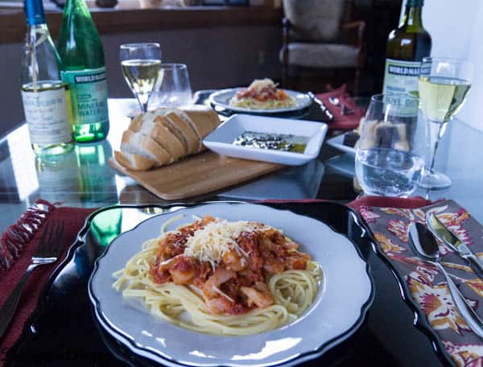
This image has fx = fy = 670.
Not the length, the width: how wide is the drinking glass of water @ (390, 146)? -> Best guess: 91mm.
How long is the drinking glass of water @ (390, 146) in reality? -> around 140mm
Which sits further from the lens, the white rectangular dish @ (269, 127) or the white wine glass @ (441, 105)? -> The white rectangular dish lies farther out.
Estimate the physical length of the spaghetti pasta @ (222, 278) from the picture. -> Probably 230mm.
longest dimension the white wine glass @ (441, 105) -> Around 197mm long.
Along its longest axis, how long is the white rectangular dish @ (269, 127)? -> It's about 199mm long.
